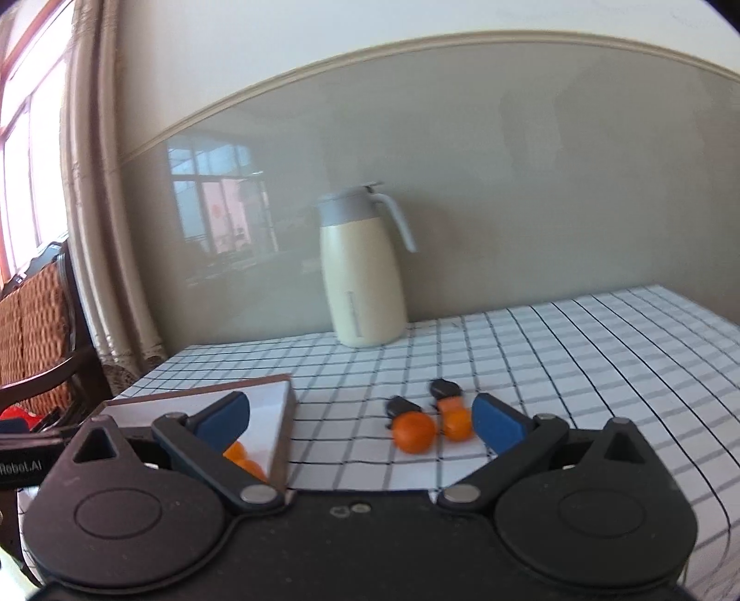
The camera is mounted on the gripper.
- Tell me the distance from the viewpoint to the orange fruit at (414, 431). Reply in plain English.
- Looking through the camera, the orange fruit at (414, 431) is about 0.303 m away.
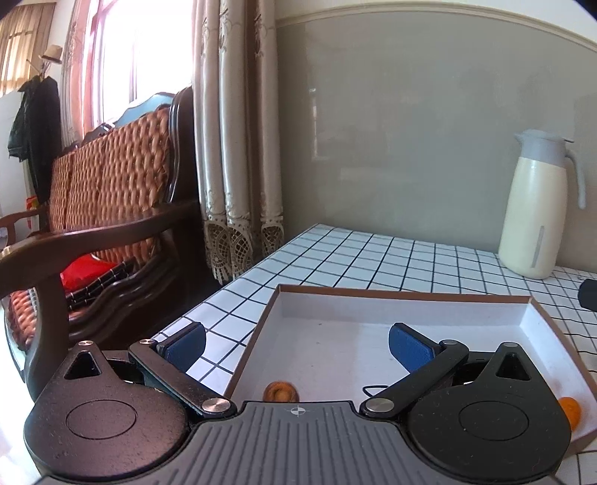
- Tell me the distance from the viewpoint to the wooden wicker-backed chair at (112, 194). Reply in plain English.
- Looking through the camera, the wooden wicker-backed chair at (112, 194) is about 0.803 m away.
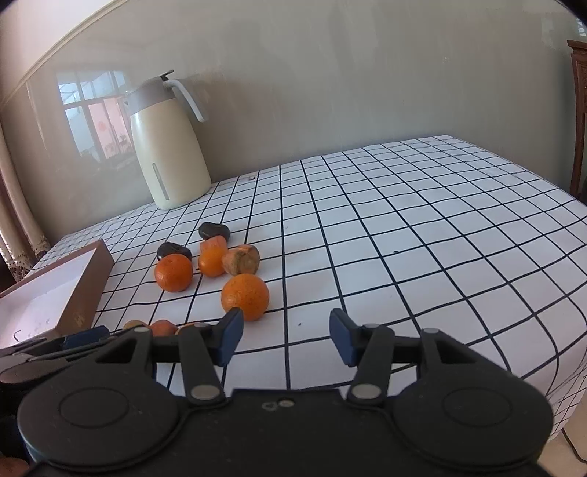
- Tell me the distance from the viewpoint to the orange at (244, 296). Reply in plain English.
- Looking through the camera, the orange at (244, 296) is about 0.205 m away.
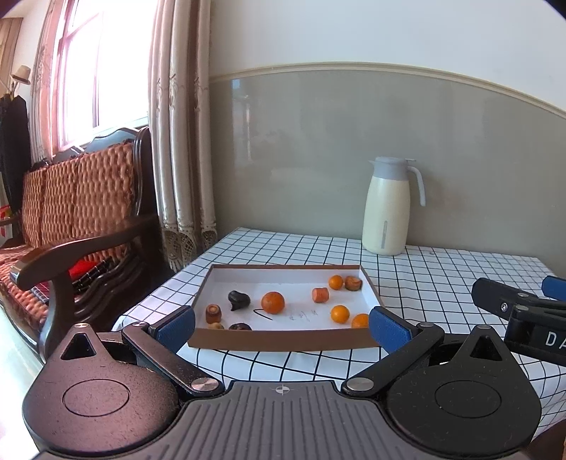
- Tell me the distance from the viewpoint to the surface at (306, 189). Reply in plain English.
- Looking through the camera, the surface at (306, 189) is about 0.836 m away.
